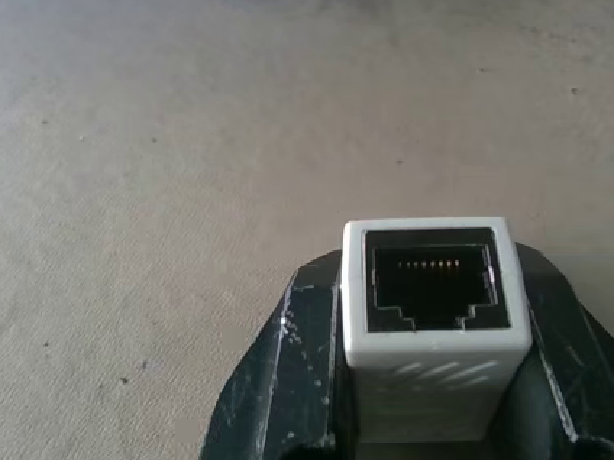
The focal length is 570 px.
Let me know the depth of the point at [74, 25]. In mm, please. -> Approx. 157 mm.
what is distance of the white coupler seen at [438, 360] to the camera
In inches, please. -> Approx. 2.5 in.
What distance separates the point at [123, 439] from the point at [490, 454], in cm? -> Approx. 5.5 cm.
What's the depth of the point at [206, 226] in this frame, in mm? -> Approx. 112 mm.
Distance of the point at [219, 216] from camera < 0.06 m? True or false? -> False.
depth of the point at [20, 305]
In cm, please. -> Approx. 10.6 cm.
